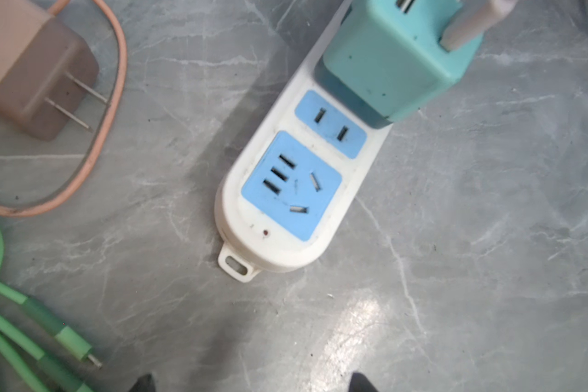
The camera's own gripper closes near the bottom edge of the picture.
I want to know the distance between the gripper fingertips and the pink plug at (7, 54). 14.3 centimetres
